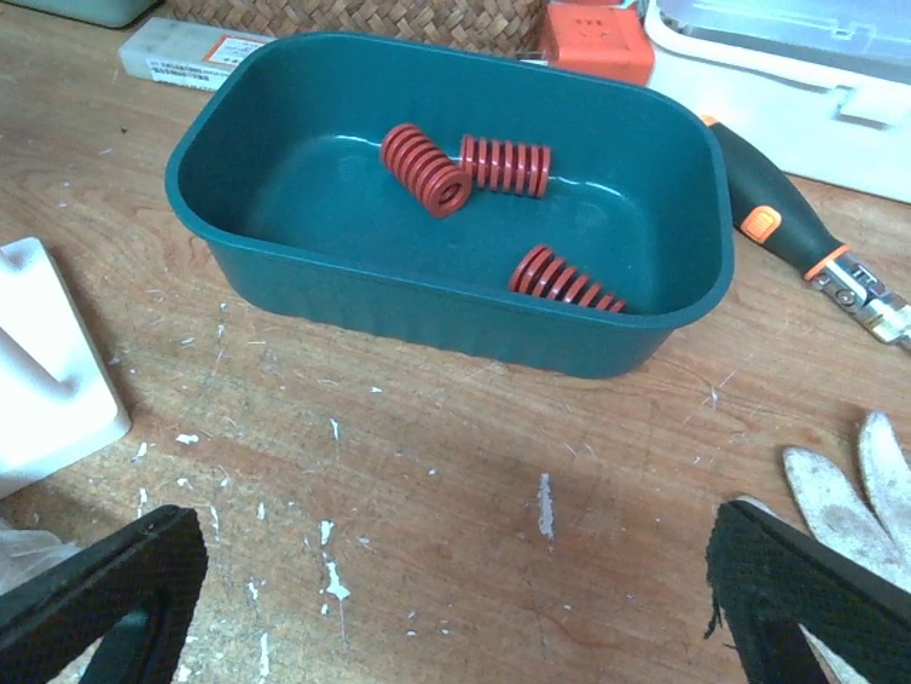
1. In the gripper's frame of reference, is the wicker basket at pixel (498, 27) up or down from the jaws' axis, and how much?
up 9.2 centimeters
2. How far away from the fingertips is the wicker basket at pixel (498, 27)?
33.9 centimeters
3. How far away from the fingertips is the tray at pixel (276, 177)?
27.3 centimeters
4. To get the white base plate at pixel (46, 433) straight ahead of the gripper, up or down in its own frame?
down
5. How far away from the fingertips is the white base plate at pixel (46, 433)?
20.1 centimeters
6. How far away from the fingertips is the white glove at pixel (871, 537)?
22.1 centimeters
